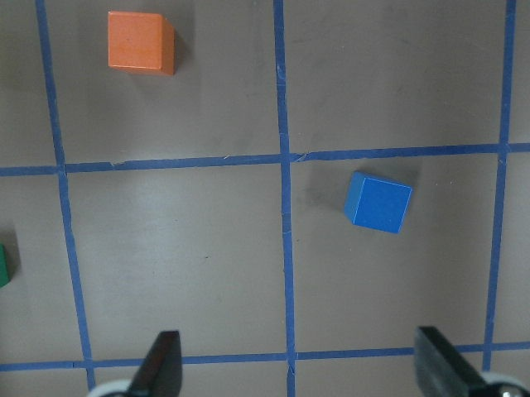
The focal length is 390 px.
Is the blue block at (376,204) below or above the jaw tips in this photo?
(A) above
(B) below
(A)
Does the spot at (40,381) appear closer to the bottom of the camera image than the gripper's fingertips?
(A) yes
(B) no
(A)
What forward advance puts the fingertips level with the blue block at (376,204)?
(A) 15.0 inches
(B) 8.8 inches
(B)
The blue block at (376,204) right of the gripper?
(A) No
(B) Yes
(B)
